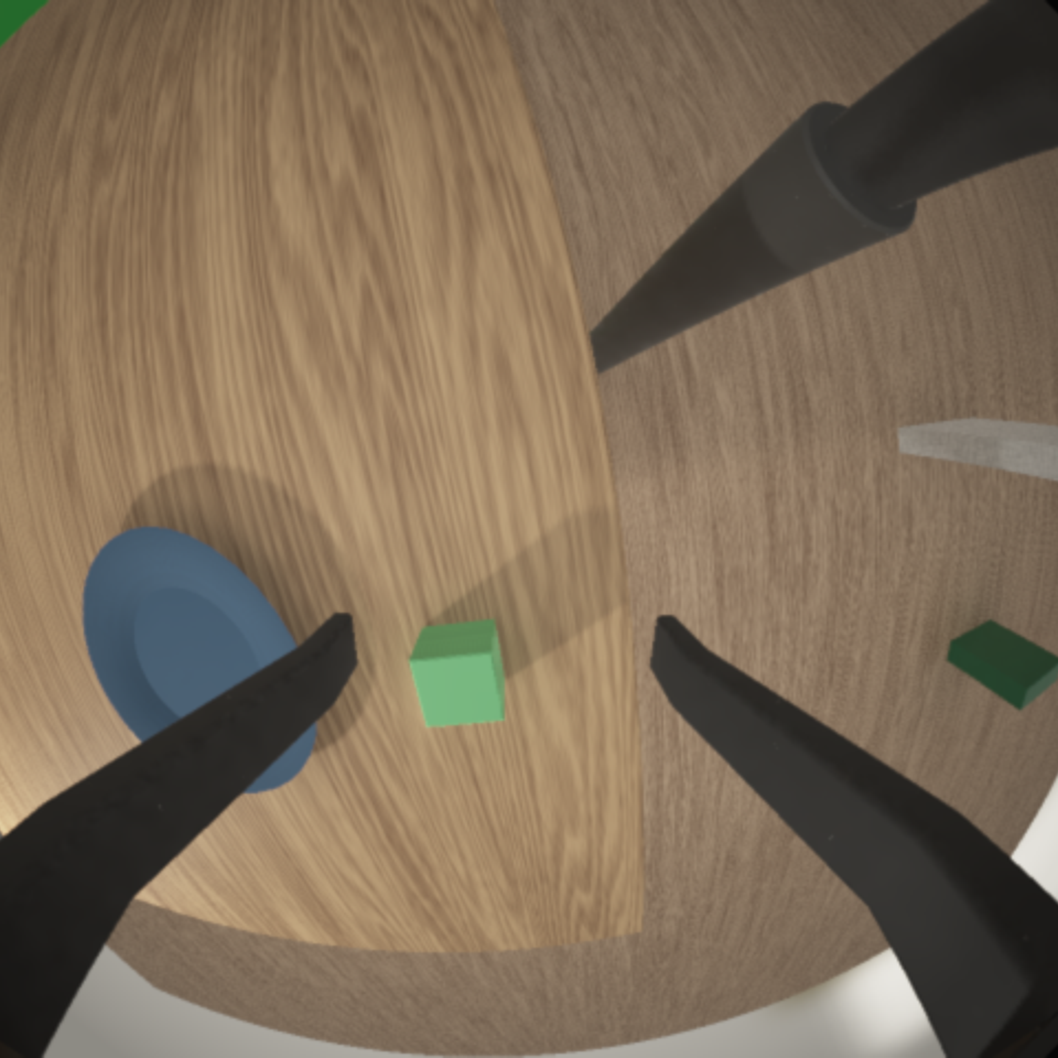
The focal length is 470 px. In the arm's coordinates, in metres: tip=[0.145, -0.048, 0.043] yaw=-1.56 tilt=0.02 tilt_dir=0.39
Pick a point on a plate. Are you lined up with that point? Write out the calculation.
Plate: pixel (179, 633)
Where the gripper would land: (506, 530)
Offset right in the picture ~ -0.196 m
Offset up in the picture ~ -0.064 m
Picture right, in the arm's axes = (cos(yaw), sin(yaw)) = (cos(-1.56), sin(-1.56)) = (0.011, -1.000)
Picture up, in the arm's axes = (-sin(yaw), cos(yaw)) = (1.000, 0.011)
Move = offset right * picture right + offset up * picture up = -0.196 * (0.011, -1.000) + (-0.064) * (1.000, 0.011) = (-0.066, 0.195) m
New position = tip + move = (0.145, -0.048) + (-0.066, 0.195) = (0.079, 0.147) m
Length of the move = sqrt((-0.066)**2 + 0.195**2) = 0.206 m
Lined up (within 0.02 m)? 0.206 >= 0.02, so no
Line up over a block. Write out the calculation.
Block: pixel (459, 673)
Where the gripper would land: (506, 530)
Offset right in the picture ~ -0.020 m
Offset up in the picture ~ -0.055 m
Picture right, in the arm's axes = (cos(yaw), sin(yaw)) = (cos(-1.56), sin(-1.56)) = (0.011, -1.000)
Picture up, in the arm's axes = (-sin(yaw), cos(yaw)) = (1.000, 0.011)
Move = offset right * picture right + offset up * picture up = -0.020 * (0.011, -1.000) + (-0.055) * (1.000, 0.011) = (-0.055, 0.019) m
New position = tip + move = (0.145, -0.048) + (-0.055, 0.019) = (0.090, -0.029) m
Length of the move = sqrt((-0.055)**2 + 0.019**2) = 0.058 m
Already lined up (within 0.02 m)? 0.058 >= 0.02, so no
